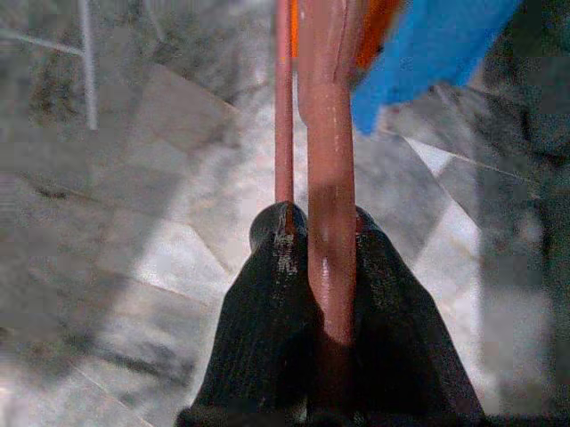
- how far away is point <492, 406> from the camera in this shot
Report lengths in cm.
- ~69.2 cm
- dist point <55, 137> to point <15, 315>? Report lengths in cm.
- ~44.0 cm
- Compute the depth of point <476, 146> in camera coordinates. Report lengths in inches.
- ~38.0 in
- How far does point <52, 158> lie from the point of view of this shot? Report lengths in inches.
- ~34.4 in
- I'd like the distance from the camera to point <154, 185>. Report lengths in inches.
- ~33.8 in
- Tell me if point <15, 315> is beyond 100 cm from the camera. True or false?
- False
